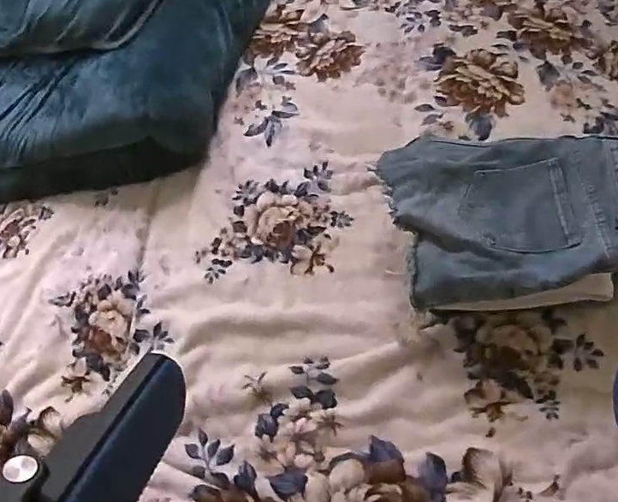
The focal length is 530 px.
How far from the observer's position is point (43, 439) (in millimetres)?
657

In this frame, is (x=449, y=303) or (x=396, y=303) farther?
(x=396, y=303)

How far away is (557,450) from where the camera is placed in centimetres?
54.0

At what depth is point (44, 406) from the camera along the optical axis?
68.3 centimetres

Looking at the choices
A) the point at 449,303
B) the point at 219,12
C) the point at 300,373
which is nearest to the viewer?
the point at 449,303

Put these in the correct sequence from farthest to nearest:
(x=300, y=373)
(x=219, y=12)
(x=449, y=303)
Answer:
(x=219, y=12) > (x=300, y=373) > (x=449, y=303)

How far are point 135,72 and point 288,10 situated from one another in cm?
42.4

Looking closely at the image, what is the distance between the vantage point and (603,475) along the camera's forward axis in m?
0.51

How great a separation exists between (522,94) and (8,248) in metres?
0.98

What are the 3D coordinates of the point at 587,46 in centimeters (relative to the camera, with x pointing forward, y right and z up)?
(87.6, 54.3, 40.2)

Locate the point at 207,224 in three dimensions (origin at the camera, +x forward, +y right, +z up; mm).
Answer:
(820, -161, 40)

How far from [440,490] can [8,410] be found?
0.62m

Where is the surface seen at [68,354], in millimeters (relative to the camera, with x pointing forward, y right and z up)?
(730, -369, -160)

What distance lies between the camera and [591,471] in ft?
1.69

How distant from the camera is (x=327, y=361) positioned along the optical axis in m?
0.67

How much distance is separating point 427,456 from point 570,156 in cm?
41.0

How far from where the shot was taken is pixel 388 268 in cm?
72.5

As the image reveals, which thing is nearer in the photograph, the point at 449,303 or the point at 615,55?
the point at 449,303

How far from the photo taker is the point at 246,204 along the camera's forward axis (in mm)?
829

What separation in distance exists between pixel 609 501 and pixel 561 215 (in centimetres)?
35.3

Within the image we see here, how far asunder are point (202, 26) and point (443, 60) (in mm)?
466

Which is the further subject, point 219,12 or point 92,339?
point 219,12

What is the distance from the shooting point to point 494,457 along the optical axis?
1.825ft
